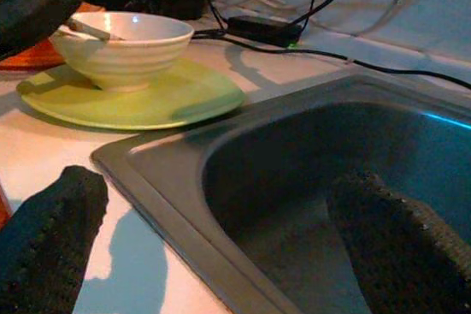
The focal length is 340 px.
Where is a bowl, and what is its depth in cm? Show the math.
Pixel: (121, 45)
Edges: (52, 44), (178, 56)
Span in the image = sqrt((178 - 52)^2 + (56 - 44)^2) = 127 px
True span: about 11.9 cm
Depth = focal length * true span / span in the image = 340 * 11.9 / 127 = 31.9 cm
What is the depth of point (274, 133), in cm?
36.8
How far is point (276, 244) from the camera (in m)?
0.42
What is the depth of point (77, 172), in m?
0.09
